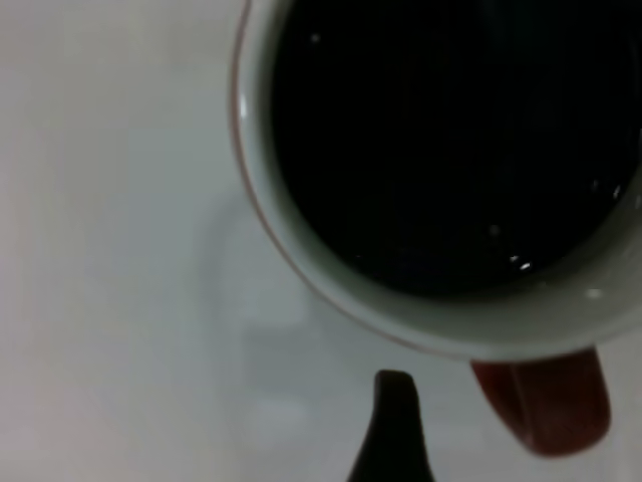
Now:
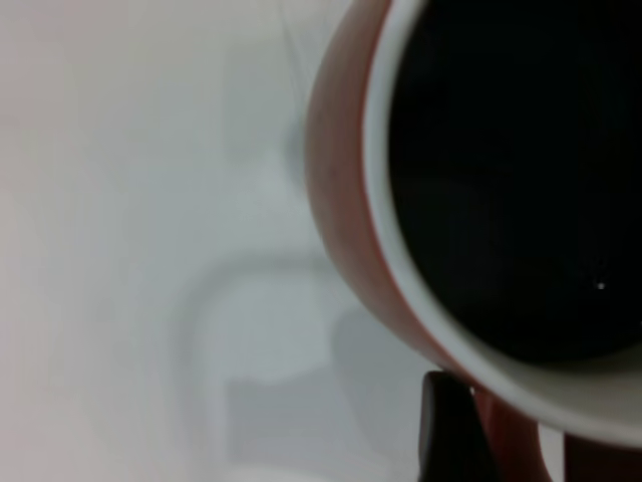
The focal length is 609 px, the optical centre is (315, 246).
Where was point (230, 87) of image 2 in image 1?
out of view
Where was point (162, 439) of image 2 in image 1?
[67, 157]
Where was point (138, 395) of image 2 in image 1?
[32, 116]
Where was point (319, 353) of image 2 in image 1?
[200, 41]
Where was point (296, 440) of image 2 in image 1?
[199, 136]
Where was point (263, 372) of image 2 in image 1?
[148, 71]
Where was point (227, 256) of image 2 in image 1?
out of view
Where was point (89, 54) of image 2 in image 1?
out of view
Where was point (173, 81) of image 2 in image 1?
out of view
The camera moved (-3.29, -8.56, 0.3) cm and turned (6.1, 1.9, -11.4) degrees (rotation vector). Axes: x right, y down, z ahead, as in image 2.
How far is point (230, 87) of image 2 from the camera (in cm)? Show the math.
Match in image 1: out of view, so can't triangulate
Depth ≈ 18.6 cm
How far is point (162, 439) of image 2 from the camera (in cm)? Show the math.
Match in image 1: (67, 157)
Lens distortion: small
With the camera's turn undone = (67, 157) rotated by (-6.1, -1.9, 11.4) degrees = (63, 172)
Shift in y = 172 - 439 = -267 px
Pixels from centre = 172 - 246 = -74 px
Depth = (focal length · move down - pixels from centre · move ahead) / shift = (609 · (-8.56) - (-74) · 0.3) / (-267) = (-5213.04 - (-22.2)) / (-267) = -5190.84 / (-267) = 19.4 cm
